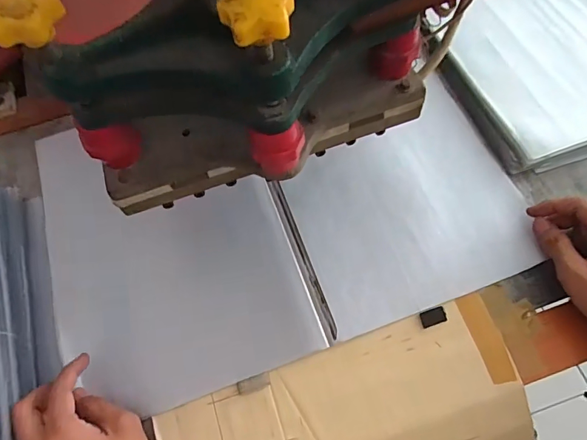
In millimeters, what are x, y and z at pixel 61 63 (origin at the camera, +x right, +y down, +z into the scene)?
(-135, -91, 245)

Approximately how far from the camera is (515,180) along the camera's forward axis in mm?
432

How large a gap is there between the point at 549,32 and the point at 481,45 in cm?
7.7

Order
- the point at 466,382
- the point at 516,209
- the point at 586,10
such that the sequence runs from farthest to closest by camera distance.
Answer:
the point at 586,10 → the point at 516,209 → the point at 466,382

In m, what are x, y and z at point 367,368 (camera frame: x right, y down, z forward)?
(0.064, 0.128, 0.363)

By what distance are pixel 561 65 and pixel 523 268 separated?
241 millimetres

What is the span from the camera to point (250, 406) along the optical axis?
35.8 centimetres

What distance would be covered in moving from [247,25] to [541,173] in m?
0.363

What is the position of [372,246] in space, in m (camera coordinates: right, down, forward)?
(0.077, 0.026, 0.410)

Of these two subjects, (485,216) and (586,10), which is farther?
(586,10)

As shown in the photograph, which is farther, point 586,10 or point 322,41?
point 586,10

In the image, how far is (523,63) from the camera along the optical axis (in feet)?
1.533

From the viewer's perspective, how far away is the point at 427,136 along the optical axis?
0.452 metres

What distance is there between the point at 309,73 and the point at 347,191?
188 mm

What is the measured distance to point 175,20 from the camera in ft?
0.816

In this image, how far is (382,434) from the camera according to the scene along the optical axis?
1.143ft

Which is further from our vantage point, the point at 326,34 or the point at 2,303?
the point at 2,303

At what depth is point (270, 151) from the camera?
28.5 centimetres

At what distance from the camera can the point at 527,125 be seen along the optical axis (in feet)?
1.436

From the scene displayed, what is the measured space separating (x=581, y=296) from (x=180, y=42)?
36.3 cm

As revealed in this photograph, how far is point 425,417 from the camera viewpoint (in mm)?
353

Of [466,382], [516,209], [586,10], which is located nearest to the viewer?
[466,382]

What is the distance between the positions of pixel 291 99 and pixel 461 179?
0.245 m
